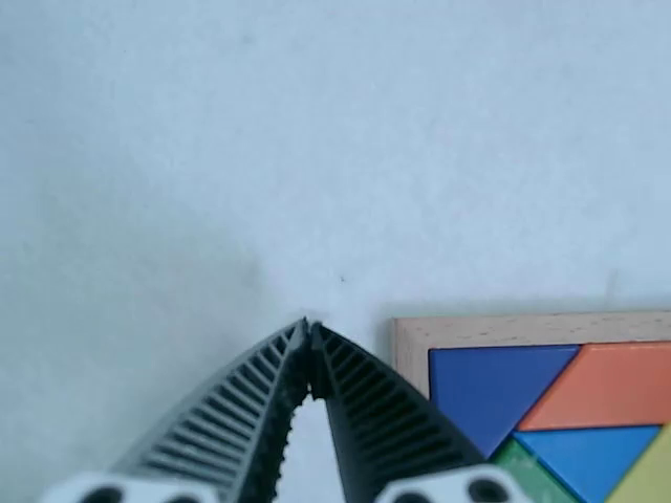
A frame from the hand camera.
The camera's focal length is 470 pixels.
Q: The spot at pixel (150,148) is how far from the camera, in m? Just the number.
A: 0.158
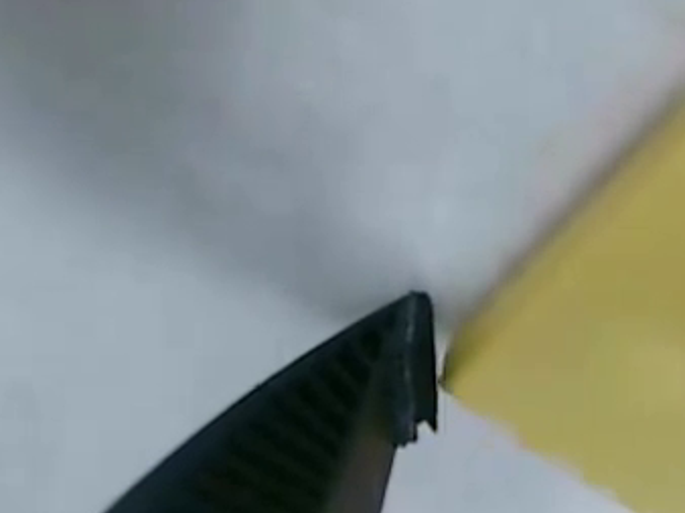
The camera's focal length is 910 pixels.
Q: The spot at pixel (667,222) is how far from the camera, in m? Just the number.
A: 0.114
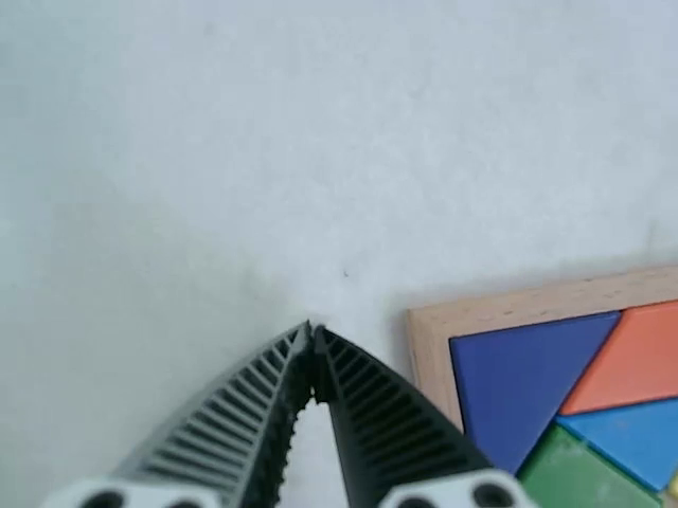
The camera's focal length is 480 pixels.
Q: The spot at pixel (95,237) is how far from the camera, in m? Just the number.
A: 0.149
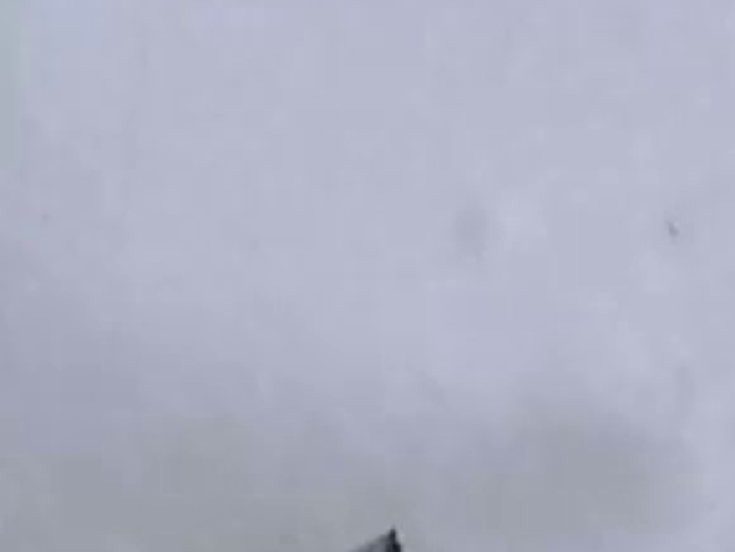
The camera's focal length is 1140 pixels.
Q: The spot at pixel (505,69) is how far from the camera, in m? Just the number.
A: 0.171
